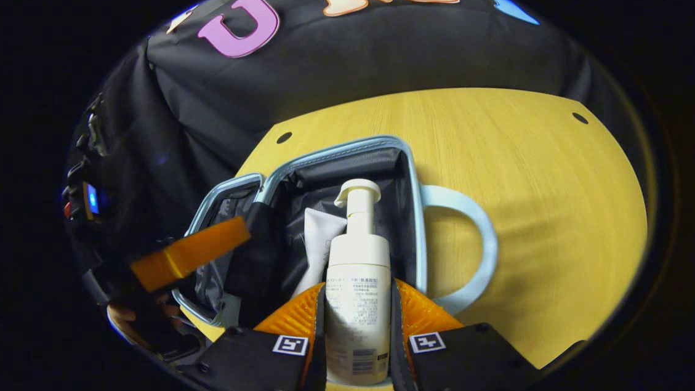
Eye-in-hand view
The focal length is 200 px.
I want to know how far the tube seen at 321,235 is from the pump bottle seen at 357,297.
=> 16.6 centimetres
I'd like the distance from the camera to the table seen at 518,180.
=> 22.1 centimetres
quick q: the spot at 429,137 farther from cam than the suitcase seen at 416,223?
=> Yes
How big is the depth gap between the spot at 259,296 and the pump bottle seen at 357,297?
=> 10.4 centimetres
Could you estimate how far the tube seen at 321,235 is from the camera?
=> 26.6 centimetres
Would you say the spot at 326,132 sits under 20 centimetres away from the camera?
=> No
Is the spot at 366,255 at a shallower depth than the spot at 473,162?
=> Yes
